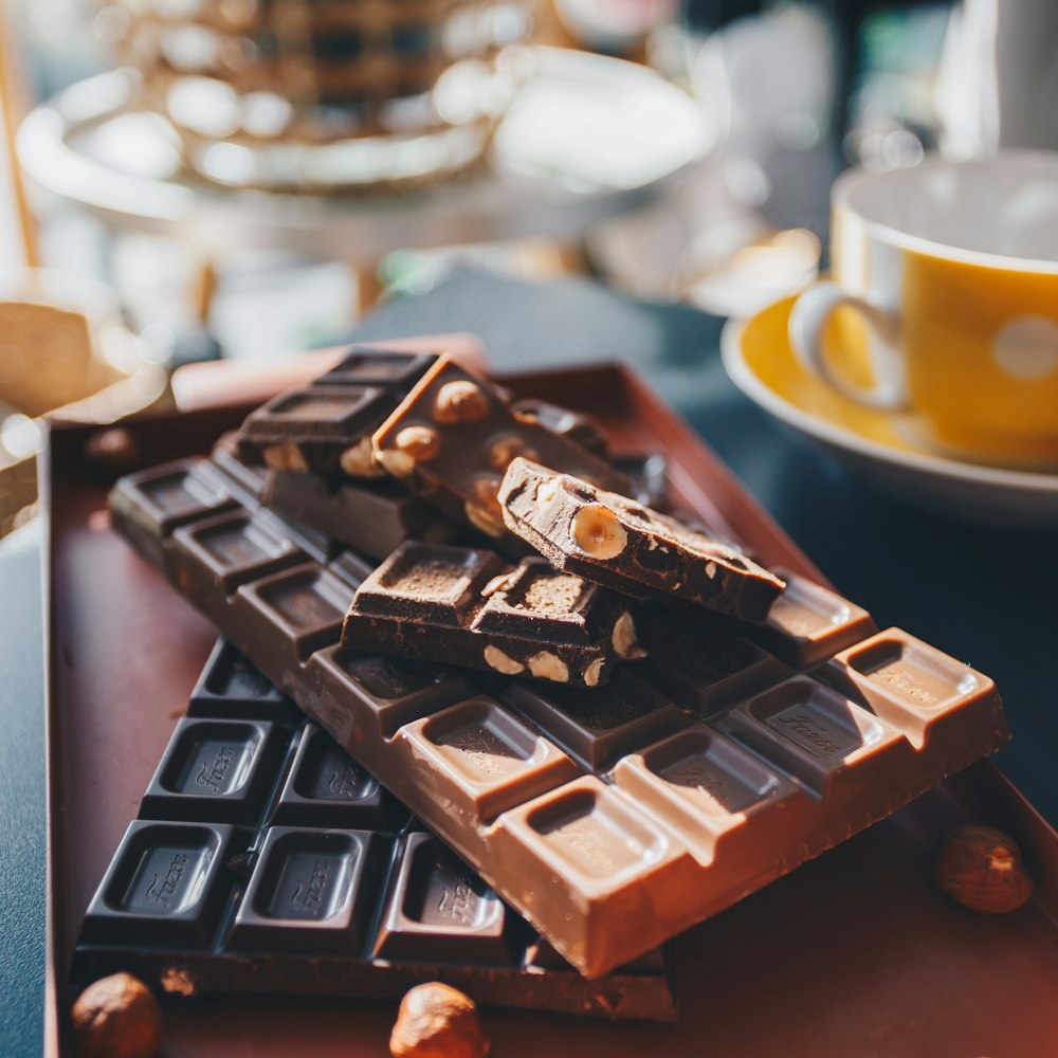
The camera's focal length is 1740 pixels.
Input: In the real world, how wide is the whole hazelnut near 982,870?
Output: 1.6 cm
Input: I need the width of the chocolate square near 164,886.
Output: 2.3 cm
